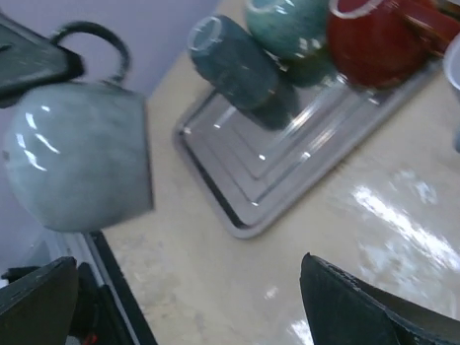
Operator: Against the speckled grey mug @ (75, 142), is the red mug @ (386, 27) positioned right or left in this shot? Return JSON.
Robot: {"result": "right"}
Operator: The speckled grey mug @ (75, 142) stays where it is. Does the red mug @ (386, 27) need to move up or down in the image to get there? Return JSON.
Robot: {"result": "down"}
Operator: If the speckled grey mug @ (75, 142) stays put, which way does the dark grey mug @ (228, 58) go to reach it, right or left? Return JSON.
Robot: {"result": "left"}
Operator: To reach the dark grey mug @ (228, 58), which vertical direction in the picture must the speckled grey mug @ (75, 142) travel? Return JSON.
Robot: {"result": "up"}
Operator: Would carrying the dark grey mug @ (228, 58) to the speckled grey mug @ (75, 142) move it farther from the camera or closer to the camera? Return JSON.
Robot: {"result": "closer"}
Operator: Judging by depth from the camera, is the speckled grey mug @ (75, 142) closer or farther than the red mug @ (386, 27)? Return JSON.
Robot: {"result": "closer"}
